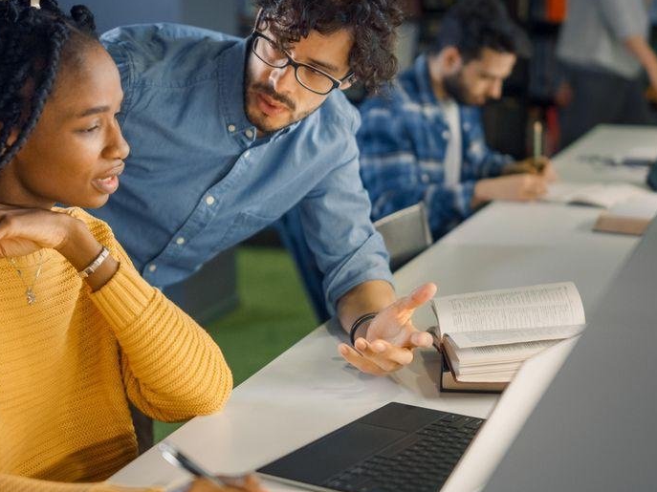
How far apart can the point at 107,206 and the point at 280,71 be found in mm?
422

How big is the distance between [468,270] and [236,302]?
2001 millimetres

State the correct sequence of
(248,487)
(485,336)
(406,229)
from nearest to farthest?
(248,487)
(485,336)
(406,229)

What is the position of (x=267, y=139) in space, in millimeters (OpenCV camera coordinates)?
(-105, -182, 1907)

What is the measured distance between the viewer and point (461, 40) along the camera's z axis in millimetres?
3080

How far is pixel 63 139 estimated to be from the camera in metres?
1.34

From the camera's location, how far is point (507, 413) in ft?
3.61

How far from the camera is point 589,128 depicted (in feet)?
15.8

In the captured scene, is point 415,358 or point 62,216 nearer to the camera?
point 62,216

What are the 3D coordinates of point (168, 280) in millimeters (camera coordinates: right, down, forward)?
(-293, 63, 2043)

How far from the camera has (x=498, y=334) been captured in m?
1.67

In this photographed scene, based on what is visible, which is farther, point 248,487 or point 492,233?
point 492,233

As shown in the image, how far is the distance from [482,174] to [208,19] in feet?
3.86

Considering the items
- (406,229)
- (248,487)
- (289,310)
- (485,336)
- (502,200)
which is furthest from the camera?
(289,310)

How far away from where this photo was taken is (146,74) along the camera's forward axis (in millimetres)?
1855

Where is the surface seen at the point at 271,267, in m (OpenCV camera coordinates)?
(-0.25, 0.10, 4.87)

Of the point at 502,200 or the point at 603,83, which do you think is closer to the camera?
the point at 502,200

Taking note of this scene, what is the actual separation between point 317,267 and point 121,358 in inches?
26.9

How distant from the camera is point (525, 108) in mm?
5519

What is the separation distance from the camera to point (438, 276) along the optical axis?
2.34 meters

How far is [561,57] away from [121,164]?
3.63 m

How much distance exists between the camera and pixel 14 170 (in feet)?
4.46

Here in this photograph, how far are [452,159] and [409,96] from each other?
0.80ft
